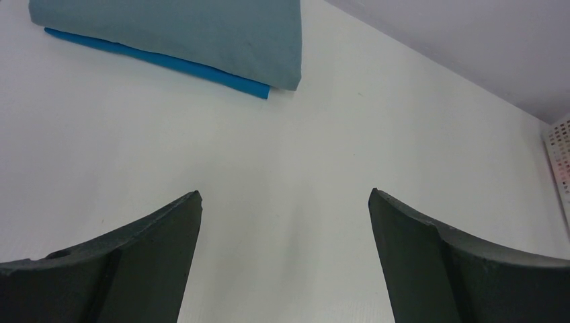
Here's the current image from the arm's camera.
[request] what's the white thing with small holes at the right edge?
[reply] looks like a perforated basket or bin
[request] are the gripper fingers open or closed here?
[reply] They're open, with a clear gap between them.
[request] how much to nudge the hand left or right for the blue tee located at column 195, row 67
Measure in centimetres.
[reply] Compared with the fingertips, the blue tee located at column 195, row 67 sits off to the side by 11.1 cm to the left.
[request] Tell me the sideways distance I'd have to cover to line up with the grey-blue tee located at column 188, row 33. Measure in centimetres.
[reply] To line the gripper up with the grey-blue tee located at column 188, row 33, it needs to move 11.0 cm to the left.
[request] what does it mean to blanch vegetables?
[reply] boil briefly, then chill in ice water
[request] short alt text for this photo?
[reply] A gripper's two dark fingers over a white surface with folded blue fabric near the top.
